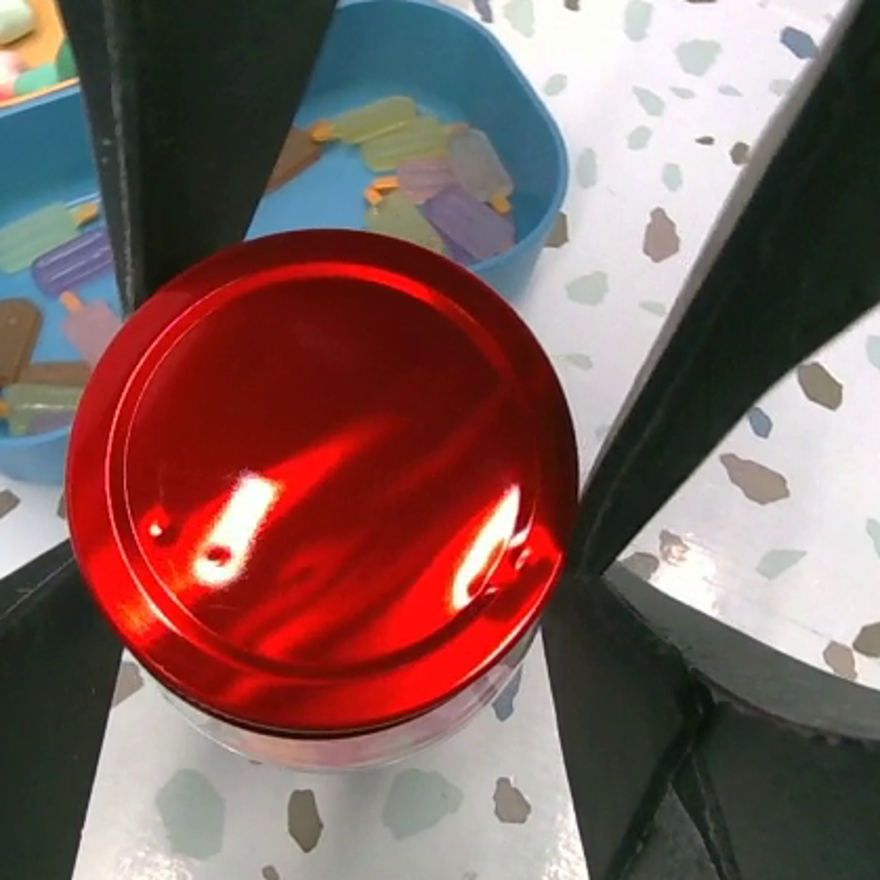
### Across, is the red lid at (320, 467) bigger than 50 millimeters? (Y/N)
Y

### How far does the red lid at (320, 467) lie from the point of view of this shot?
96 millimeters

